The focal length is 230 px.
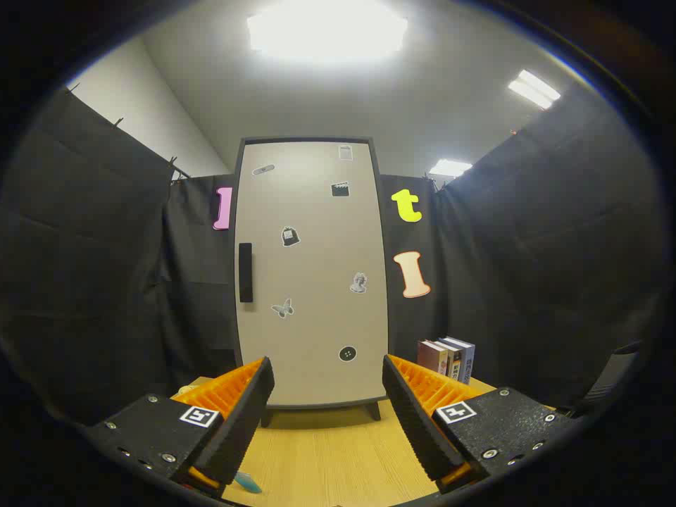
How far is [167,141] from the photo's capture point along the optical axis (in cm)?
143.4

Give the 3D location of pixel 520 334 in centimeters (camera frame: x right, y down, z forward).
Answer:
(73.7, 36.0, 65.2)

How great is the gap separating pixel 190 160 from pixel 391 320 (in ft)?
8.180

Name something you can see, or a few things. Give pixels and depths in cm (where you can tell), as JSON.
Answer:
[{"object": "wooden table", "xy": [331, 451]}, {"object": "tall beige cabinet", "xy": [310, 282], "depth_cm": 49.0}, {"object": "dark vertical handle", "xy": [245, 272], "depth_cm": 46.0}]

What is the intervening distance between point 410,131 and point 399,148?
354 millimetres

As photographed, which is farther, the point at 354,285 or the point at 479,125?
the point at 479,125

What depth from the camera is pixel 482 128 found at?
1871 mm

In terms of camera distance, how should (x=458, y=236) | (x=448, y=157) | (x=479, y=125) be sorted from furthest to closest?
(x=448, y=157) > (x=479, y=125) > (x=458, y=236)

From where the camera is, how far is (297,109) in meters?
1.957

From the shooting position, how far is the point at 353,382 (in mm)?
453

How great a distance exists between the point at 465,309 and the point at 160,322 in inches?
64.39

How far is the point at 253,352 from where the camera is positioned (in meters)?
0.435

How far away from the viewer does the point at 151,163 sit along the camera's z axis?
1.035m

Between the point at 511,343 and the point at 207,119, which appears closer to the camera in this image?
the point at 511,343

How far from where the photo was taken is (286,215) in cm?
51.3

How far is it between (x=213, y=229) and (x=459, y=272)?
57.79 inches

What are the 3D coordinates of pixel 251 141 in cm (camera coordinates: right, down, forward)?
(-23.9, -36.5, 54.3)

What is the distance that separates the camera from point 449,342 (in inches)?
23.41
